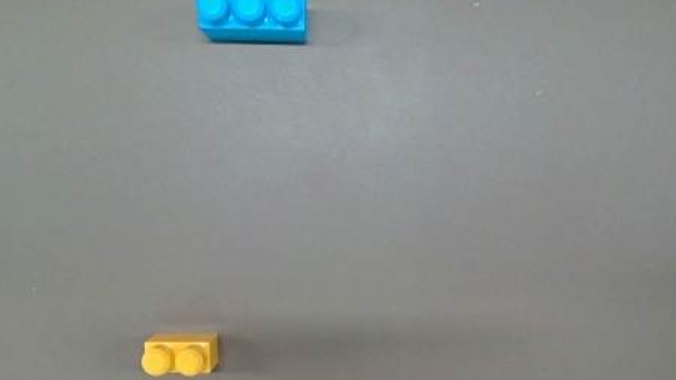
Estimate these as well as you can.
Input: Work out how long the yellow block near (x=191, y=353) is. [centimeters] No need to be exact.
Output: 7
